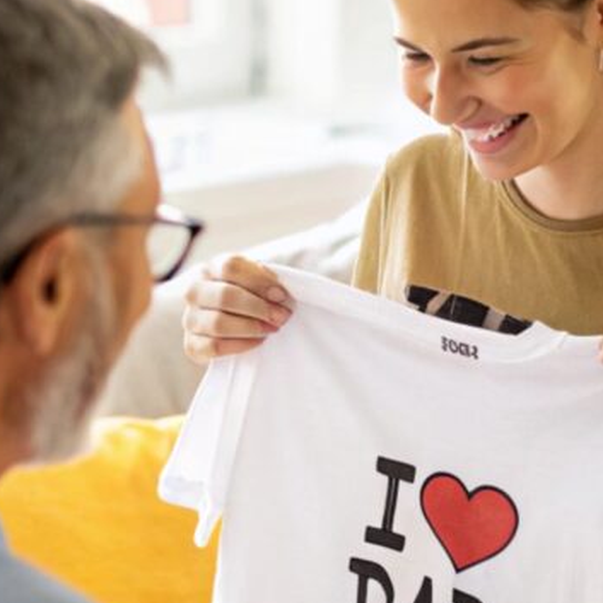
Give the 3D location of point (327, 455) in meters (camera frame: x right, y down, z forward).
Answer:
(0.02, 0.12, 1.73)

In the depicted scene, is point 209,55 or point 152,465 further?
point 209,55

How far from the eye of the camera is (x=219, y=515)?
178 centimetres

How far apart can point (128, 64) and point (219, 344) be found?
0.72m

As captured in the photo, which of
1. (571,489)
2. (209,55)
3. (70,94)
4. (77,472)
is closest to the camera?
(70,94)

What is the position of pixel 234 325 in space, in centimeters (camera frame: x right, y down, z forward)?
(-5, 2, 175)

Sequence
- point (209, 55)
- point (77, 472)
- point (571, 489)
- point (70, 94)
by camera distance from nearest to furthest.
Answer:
point (70, 94), point (571, 489), point (77, 472), point (209, 55)

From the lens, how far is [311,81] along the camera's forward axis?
3804 millimetres

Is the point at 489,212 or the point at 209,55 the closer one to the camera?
the point at 489,212

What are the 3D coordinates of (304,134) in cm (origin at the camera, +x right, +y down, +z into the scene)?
(1, -29, 372)

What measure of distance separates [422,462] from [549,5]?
36 centimetres

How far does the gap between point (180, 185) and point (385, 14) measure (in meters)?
0.60

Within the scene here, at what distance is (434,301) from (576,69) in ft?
0.74

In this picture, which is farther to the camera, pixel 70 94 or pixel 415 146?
pixel 415 146

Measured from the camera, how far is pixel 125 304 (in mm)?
1079

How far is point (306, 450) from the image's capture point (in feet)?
5.73

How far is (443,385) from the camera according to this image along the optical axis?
1681 millimetres

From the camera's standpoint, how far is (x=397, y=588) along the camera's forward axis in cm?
169

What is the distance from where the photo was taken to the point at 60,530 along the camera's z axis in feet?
6.98

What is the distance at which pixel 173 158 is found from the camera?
3.57 meters

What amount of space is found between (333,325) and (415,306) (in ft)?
0.24

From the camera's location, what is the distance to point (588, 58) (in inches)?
65.2

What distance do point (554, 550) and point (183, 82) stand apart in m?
2.35
